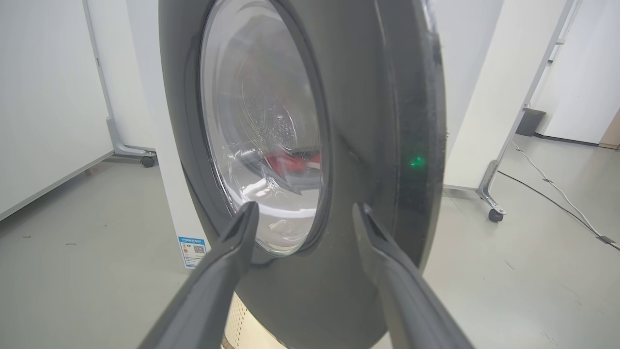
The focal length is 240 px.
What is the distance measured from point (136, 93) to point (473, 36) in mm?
1252

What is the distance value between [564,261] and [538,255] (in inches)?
3.66

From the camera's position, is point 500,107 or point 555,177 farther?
point 555,177

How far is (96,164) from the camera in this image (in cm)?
104.6

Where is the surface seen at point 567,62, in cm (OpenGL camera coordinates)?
(254.9, 122.5, -218.1)

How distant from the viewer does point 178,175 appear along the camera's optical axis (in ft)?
1.63

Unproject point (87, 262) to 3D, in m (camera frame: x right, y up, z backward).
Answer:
(-0.631, -0.218, -0.640)

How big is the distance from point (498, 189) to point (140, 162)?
195.2 cm

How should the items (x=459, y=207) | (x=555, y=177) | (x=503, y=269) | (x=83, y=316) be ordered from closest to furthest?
(x=83, y=316), (x=503, y=269), (x=459, y=207), (x=555, y=177)

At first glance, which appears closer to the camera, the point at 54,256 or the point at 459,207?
the point at 54,256

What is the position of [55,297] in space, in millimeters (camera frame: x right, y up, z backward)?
(-624, -272, -538)

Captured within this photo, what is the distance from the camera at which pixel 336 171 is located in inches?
5.49

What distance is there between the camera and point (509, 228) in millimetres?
991

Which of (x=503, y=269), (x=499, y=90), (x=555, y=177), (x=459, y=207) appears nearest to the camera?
(x=503, y=269)

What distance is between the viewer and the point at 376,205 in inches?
4.76

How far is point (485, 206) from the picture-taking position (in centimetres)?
112.6

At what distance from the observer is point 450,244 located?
2.844 feet

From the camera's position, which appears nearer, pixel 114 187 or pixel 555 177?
pixel 114 187

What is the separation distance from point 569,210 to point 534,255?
0.63 metres

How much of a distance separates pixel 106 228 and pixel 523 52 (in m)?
1.61

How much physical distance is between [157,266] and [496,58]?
53.15 inches

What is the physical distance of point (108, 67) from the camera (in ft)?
3.19

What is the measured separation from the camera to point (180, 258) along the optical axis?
0.69 metres
